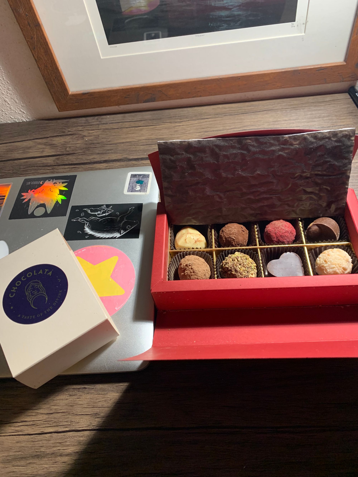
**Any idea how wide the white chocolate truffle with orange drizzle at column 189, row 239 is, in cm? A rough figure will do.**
3

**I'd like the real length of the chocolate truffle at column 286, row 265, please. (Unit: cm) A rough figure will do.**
3

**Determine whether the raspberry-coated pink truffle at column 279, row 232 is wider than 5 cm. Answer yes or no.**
no

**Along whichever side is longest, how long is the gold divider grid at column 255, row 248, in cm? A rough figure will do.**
16

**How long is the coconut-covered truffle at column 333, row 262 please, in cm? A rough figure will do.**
3

